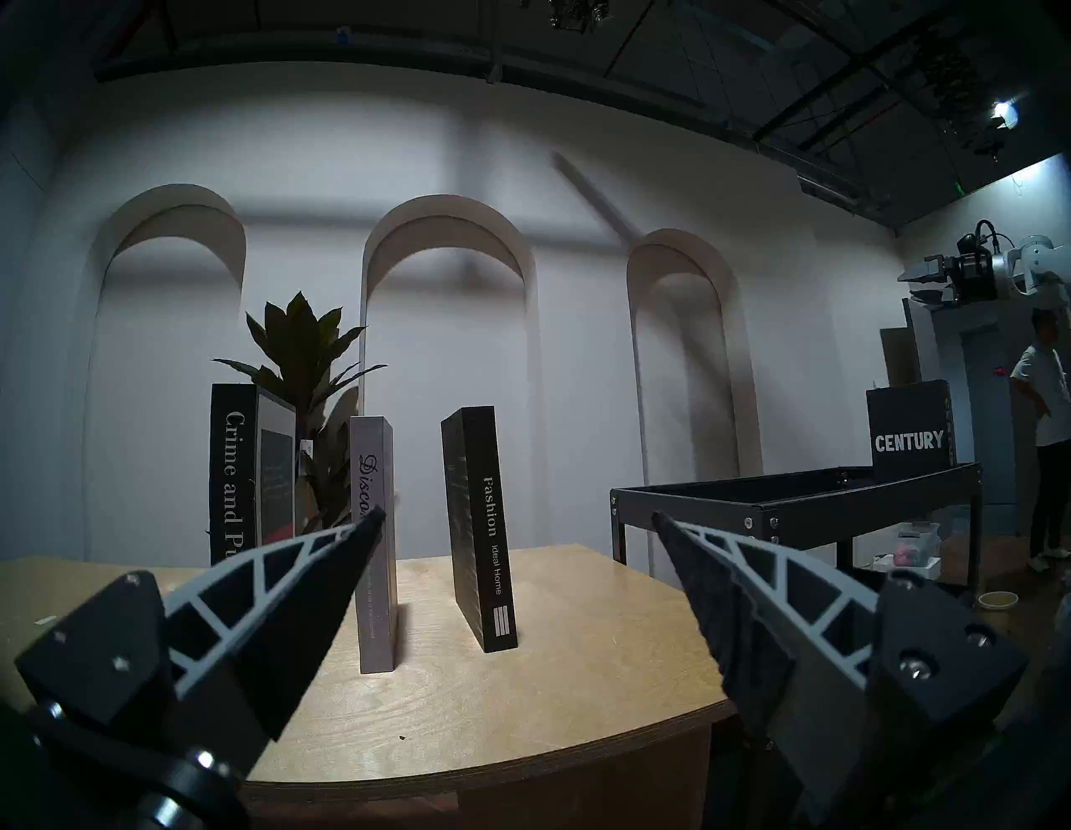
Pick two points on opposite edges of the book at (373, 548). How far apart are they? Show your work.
Real size ≈ 23.8 cm
Edges: (370, 416), (377, 672)
Size in pixels = √((377 − 370)² + (672 − 416)²) = 256 px
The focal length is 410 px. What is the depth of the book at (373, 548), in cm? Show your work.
Distance from the camera = focal length × real size / size in pixels = 410 × 23.8 / 256 = 38.1 cm
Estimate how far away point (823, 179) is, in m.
2.970
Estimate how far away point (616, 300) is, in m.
2.036
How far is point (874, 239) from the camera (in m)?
3.252
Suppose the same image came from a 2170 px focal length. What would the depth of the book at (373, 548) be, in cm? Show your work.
Distance from the camera = focal length × real size / size in pixels = 2170 × 23.8 / 256 = 201.7 cm
